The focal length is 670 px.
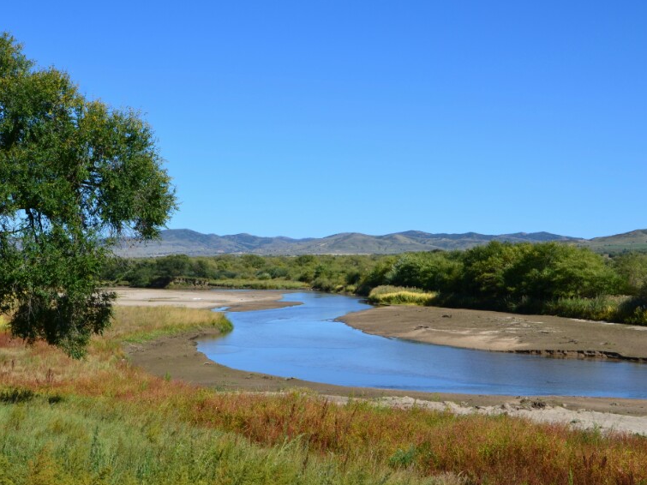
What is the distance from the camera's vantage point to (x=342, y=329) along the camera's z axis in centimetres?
5334

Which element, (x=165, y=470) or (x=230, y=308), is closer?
(x=165, y=470)

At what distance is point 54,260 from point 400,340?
35.1m

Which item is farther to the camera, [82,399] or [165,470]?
[82,399]

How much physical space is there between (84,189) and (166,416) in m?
6.14

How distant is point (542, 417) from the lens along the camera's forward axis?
19183 millimetres

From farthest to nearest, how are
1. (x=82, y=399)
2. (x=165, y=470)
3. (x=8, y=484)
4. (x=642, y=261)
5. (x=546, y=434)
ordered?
(x=642, y=261) → (x=82, y=399) → (x=546, y=434) → (x=165, y=470) → (x=8, y=484)

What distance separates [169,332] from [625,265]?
4386 centimetres

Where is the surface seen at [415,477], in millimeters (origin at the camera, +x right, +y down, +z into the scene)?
(1229, 3168, 9036)

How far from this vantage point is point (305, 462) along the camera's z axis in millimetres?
9144

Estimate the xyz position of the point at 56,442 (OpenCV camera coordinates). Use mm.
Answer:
(-3524, 2639, 8573)

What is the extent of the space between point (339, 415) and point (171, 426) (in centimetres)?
436

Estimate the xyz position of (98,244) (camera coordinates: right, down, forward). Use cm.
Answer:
(-529, 5, 1538)

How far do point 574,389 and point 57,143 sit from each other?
22468 mm

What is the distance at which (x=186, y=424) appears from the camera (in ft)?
39.1

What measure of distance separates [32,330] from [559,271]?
5192 centimetres

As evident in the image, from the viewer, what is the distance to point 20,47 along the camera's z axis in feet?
53.7

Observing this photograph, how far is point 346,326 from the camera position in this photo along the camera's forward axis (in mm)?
55493

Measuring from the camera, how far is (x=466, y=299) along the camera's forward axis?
73.1 m

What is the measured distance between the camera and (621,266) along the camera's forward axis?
6491 centimetres

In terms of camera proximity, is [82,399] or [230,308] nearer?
[82,399]

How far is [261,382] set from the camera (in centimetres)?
2673

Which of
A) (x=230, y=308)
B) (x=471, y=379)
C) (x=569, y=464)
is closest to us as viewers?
(x=569, y=464)
